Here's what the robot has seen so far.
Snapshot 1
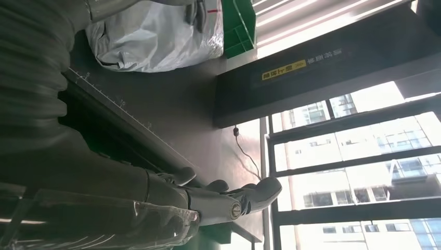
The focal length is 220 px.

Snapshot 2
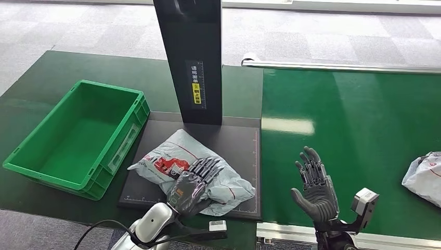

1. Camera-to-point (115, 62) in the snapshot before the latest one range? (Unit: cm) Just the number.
26.6
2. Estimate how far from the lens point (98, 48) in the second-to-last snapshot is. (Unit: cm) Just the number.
25.1
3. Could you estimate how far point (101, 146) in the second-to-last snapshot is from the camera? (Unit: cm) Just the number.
30.0
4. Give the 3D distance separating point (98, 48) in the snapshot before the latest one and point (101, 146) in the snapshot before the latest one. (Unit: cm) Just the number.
12.6
